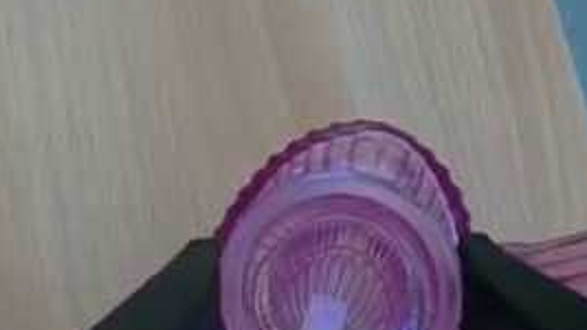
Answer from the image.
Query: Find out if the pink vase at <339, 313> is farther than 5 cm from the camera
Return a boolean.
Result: True
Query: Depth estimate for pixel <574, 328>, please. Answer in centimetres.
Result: 7.8
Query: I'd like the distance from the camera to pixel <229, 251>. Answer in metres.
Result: 0.101
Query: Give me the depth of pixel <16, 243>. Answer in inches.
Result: 6.3
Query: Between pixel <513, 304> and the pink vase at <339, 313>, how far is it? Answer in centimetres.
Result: 2.6
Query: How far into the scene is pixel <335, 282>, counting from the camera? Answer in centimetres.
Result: 10.2
